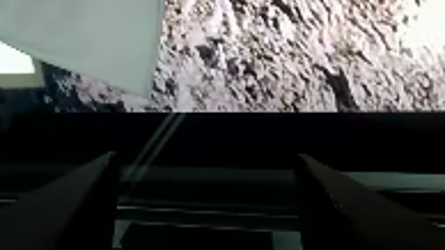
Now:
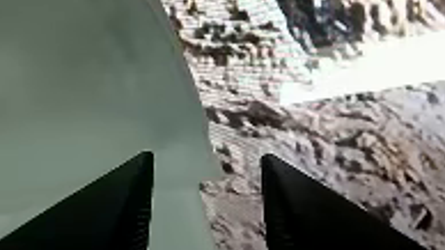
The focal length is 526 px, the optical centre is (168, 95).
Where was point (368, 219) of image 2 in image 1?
on the gripper
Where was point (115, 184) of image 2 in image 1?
on the gripper
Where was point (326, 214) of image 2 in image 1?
on the gripper
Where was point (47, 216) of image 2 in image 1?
on the gripper
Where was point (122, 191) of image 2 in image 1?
on the gripper
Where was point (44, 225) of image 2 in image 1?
on the gripper
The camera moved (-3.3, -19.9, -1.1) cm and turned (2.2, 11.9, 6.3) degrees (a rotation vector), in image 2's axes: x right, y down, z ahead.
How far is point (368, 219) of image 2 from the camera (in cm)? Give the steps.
Same point in image 1: it moves with the camera, so can't triangulate
Estimated depth ≈ 12.2 cm
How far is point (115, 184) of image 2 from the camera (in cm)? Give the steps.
Same point in image 1: it moves with the camera, so can't triangulate
Estimated depth ≈ 14.1 cm
